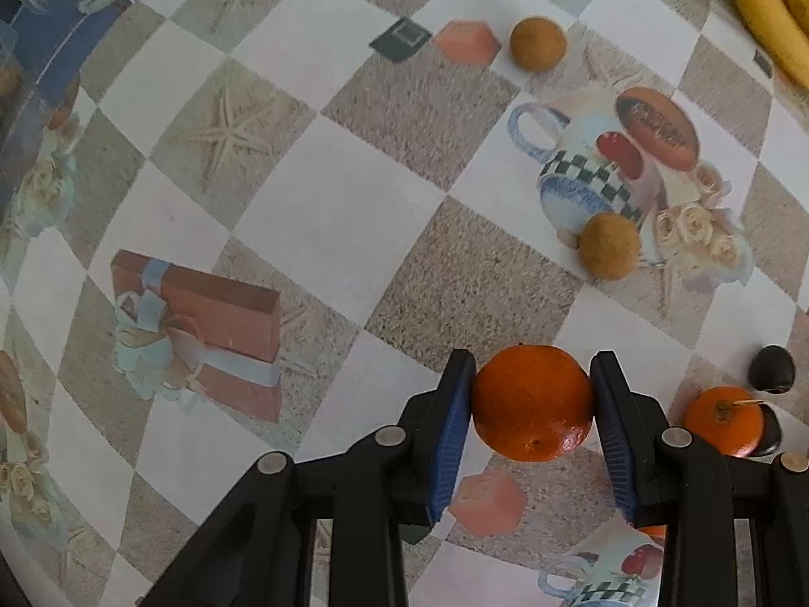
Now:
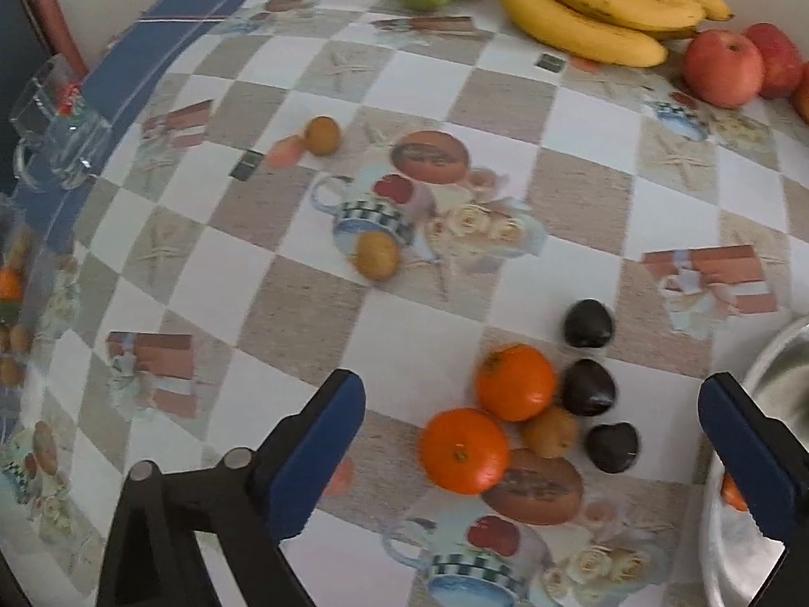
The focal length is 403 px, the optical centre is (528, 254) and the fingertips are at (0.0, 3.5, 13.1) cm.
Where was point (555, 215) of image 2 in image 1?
[761, 245]
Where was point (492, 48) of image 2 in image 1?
[713, 18]
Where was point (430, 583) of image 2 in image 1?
out of view
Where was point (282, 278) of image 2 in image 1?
[457, 236]
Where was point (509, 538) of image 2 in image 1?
[654, 563]
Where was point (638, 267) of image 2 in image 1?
[803, 318]
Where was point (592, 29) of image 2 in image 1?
out of view
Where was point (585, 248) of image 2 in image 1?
[776, 287]
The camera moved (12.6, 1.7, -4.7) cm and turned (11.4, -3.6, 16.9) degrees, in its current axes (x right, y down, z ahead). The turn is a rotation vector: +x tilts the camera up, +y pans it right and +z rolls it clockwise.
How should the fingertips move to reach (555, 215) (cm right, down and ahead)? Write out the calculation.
Match in image 1: (761, 245)
Lens distortion: too large to triangulate
Depth: about 23.8 cm
Right of the camera = (x - centre x) * depth / focal length = (555 - 528) * 23.8 / 403 = 1.6 cm
Down from the camera = (y - centre y) * depth / focal length = (215 - 254) * 23.8 / 403 = -2.3 cm
Offset = (right, down, depth) - fingertips = (1.6, -2.3, 23.8) - (0.0, 3.5, 13.1) = (1.6, -5.8, 10.7) cm
Between the fingers? no
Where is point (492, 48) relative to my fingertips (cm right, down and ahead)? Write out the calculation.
Match in image 1: (713, 18)
Lens distortion: too large to triangulate
Depth: about 29.6 cm
Right of the camera: about -2.9 cm
Down from the camera: about -16.8 cm
Offset = (right, down, depth) - fingertips = (-2.9, -16.8, 29.6) - (0.0, 3.5, 13.1) = (-2.9, -20.3, 16.5) cm
Between the fingers? no
